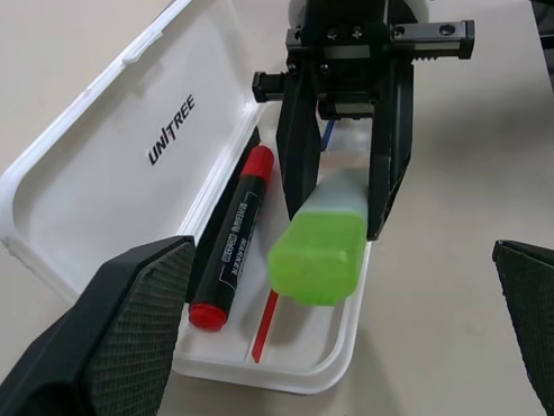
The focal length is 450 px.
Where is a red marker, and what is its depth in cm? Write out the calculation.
Pixel: (233, 242)
Edge pixels: (218, 233), (249, 243)
Span in the image = √((249 − 218)² + (243 − 233)²) = 33 px
Real span ≈ 1.6 cm
Distance from the camera = focal length × real span / span in the image = 450 × 1.6 / 33 = 21.8 cm
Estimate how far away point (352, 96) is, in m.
0.209
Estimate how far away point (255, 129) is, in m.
0.279
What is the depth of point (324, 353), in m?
0.179
